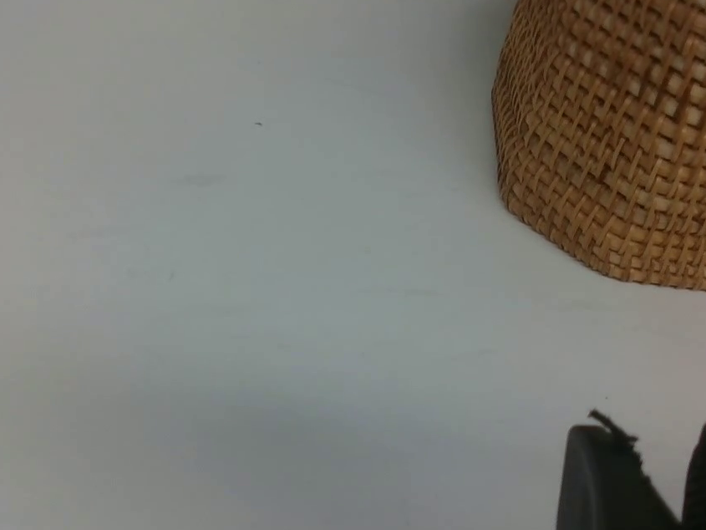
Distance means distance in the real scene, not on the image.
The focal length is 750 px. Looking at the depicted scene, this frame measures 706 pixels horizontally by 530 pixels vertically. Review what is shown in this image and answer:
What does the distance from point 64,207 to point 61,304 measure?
0.050 metres

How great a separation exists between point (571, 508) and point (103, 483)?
5.65 inches

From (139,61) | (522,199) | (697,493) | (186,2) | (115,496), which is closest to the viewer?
(697,493)

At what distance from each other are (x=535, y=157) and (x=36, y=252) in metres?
0.190

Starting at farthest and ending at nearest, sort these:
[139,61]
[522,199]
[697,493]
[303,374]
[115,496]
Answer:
[139,61]
[522,199]
[303,374]
[115,496]
[697,493]

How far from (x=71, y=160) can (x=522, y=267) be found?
18.5 centimetres

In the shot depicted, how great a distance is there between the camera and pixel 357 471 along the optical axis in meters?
0.220

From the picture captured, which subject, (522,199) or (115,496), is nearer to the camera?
(115,496)

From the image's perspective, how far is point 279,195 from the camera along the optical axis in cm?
30.9

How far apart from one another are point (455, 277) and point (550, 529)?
0.338 ft

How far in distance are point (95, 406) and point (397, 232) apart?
13.3 cm

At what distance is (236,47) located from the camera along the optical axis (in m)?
0.391

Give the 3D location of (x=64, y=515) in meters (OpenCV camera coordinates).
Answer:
(-0.076, 0.066, 0.199)

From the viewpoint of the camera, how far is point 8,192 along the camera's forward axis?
287mm

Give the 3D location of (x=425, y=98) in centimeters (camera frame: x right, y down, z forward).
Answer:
(3.6, -8.3, 38.0)

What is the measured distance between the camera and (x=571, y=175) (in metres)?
0.289

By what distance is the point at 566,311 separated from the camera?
0.924ft

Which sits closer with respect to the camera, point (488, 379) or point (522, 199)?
point (488, 379)

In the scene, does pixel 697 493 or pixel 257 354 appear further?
pixel 257 354

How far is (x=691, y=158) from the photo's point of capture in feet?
0.855

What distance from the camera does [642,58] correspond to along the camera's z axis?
0.828ft

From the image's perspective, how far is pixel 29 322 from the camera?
9.61 inches

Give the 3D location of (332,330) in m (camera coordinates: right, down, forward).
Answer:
(-0.007, 0.023, 0.259)
